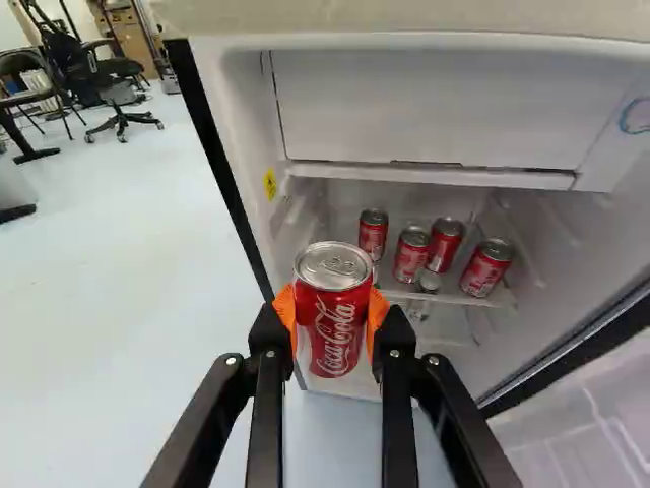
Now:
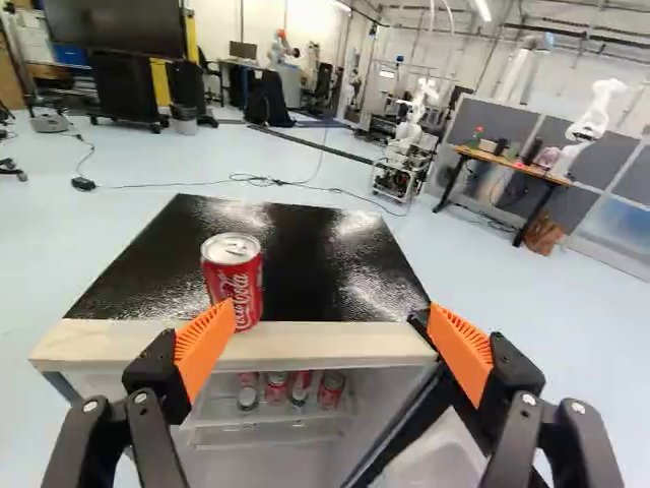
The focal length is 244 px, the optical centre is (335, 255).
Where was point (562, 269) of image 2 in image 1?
out of view
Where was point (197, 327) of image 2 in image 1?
moved
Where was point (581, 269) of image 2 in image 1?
out of view
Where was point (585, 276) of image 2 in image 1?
out of view
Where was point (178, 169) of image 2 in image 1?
hidden
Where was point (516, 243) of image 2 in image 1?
out of view
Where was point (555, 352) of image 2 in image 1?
out of view
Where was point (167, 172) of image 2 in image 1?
hidden
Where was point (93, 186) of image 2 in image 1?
hidden
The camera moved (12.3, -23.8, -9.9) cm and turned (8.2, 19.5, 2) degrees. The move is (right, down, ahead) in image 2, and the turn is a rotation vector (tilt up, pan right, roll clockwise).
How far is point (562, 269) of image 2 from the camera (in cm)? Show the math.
In image 1: out of view, so can't triangulate
Depth by eye ≈ 232.7 cm
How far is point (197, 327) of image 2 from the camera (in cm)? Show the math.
In image 1: it moved, so can't triangulate
Depth by eye ≈ 14.6 cm
